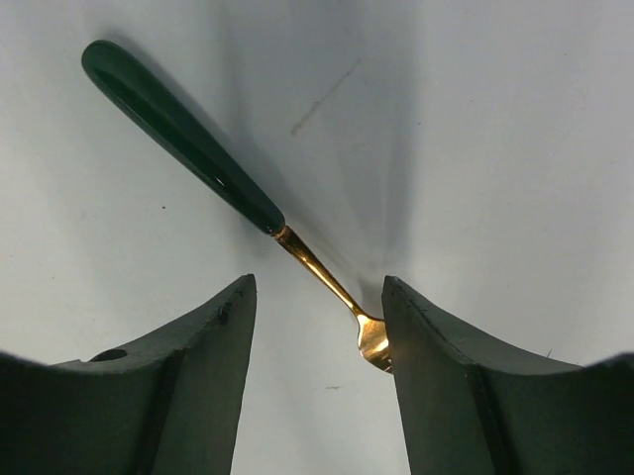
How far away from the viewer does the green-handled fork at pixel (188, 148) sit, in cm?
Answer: approximately 13.1 cm
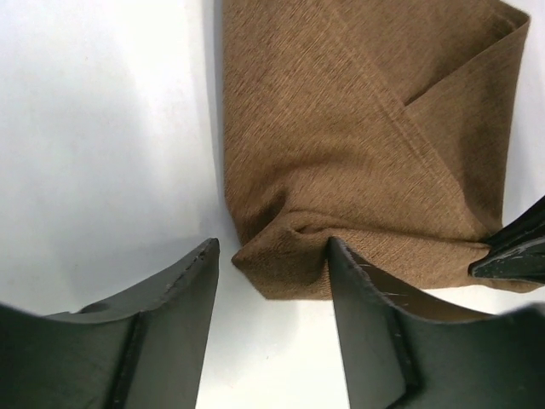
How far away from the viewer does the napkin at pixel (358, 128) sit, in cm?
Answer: approximately 18.0 cm
